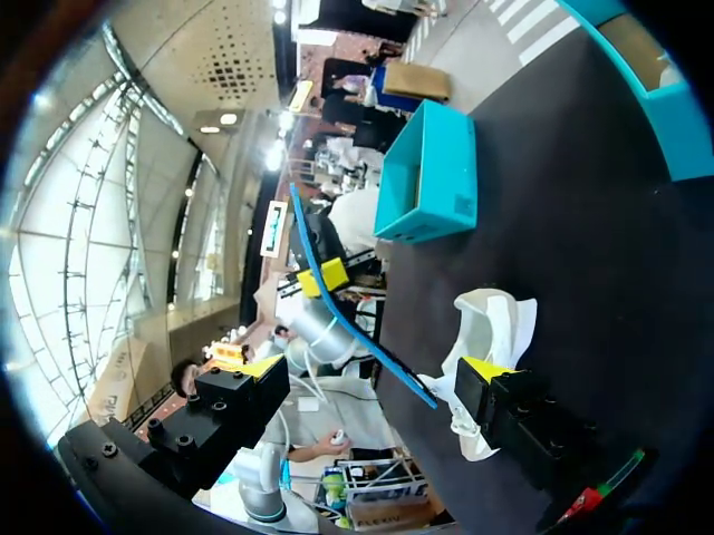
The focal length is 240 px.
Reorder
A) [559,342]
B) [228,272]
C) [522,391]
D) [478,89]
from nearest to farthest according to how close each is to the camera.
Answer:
[522,391]
[559,342]
[478,89]
[228,272]

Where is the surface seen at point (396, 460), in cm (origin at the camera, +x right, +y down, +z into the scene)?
(24.2, 189.9, 182.8)

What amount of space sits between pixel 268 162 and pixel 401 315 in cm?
661.5

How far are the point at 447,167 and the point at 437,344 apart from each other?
1.366ft

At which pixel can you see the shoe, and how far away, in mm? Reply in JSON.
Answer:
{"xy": [491, 318], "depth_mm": 272}

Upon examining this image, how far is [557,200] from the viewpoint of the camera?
0.256 meters

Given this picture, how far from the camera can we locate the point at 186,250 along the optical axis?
184.18 inches

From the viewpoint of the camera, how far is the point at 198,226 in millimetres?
4950

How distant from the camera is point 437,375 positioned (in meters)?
0.525

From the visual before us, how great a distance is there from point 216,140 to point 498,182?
699.0 cm

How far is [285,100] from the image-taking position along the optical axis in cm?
467.9

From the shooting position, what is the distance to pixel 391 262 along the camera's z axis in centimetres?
101.2

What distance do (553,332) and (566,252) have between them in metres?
0.112

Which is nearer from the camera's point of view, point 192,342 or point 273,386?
point 273,386

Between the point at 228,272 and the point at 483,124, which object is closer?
the point at 483,124

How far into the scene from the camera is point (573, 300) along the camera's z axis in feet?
0.727

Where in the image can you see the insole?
(348, 328)

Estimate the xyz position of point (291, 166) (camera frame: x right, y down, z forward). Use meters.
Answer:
(-2.233, -2.973, 5.728)

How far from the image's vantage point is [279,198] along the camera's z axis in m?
6.135
